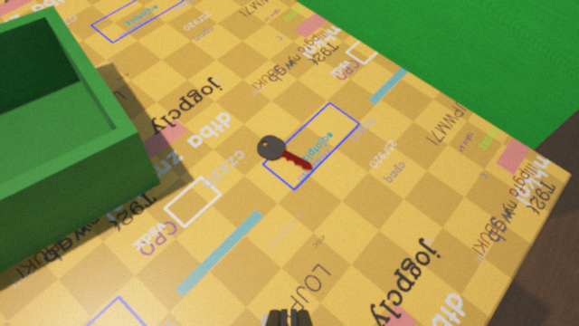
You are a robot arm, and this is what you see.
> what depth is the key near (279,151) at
Around 28 cm.
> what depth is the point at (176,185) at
Around 26 cm.
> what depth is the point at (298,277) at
Around 24 cm.
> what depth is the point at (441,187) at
Around 28 cm.
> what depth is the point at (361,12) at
Around 62 cm.
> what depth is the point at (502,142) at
Around 30 cm.
